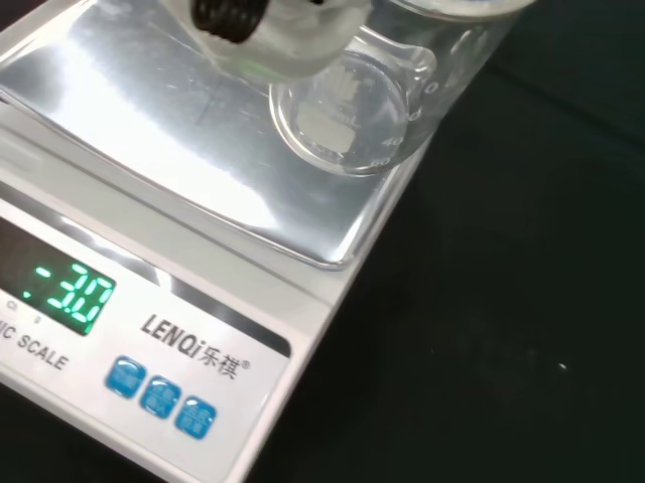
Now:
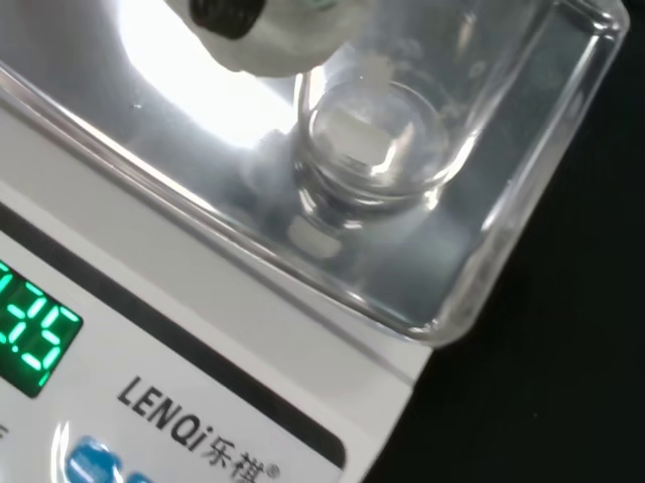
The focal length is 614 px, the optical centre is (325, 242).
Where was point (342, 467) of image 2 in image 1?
[289, 357]
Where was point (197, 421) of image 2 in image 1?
[194, 338]
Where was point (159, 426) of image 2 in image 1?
[170, 344]
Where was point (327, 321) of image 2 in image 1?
[274, 272]
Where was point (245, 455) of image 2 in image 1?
[227, 356]
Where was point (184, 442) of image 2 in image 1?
[187, 352]
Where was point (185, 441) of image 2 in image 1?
[187, 351]
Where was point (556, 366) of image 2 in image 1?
[444, 317]
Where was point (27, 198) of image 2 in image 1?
[73, 209]
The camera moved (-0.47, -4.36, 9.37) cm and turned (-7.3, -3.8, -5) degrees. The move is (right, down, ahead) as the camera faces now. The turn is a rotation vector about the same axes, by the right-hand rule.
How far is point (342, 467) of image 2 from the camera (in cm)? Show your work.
In image 1: (289, 357)
Lens distortion: small
Corrected for the turn = (289, 357) rotated by (7.3, 3.8, 5) degrees = (324, 276)
Shift in y = 276 - 467 = -191 px
Pixels from centre = 276 - 242 = 34 px
Depth = (focal length · move down - pixels from centre · move ahead) / shift = (614 · (-4.36) - 34 · 9.37) / (-191) = (-2677.04 - 318.58) / (-191) = -2995.62 / (-191) = 15.7 cm
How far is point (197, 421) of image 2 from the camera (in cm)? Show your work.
In image 1: (194, 338)
Lens distortion: small
Corrected for the turn = (194, 338) rotated by (7.3, 3.8, 5) degrees = (233, 249)
Shift in y = 249 - 421 = -172 px
Pixels from centre = 249 - 242 = 7 px
Depth = (focal length · move down - pixels from centre · move ahead) / shift = (614 · (-4.36) - 7 · 9.37) / (-172) = (-2677.04 - 65.59) / (-172) = -2742.63 / (-172) = 15.9 cm
